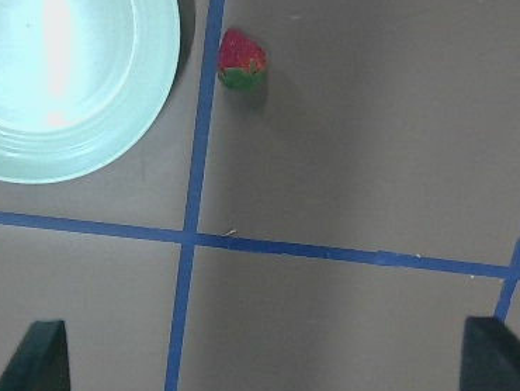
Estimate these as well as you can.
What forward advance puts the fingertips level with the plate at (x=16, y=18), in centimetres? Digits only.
27
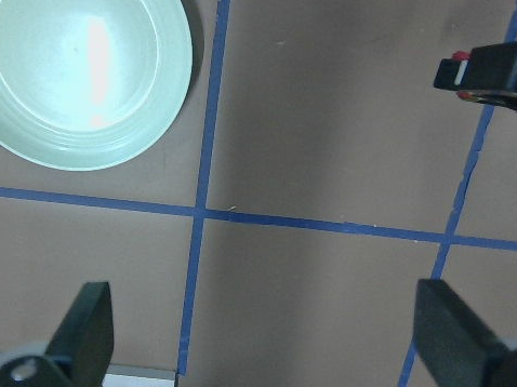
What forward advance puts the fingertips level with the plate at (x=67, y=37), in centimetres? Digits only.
27
